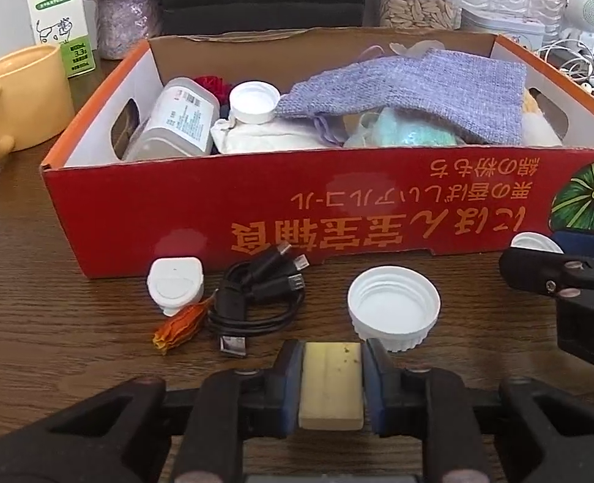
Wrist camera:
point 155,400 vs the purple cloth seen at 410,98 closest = Point 155,400
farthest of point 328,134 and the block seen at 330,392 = Point 328,134
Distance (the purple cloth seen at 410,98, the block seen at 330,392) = 155 mm
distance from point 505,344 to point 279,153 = 134 mm
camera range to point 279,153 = 188 mm
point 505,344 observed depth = 193 mm
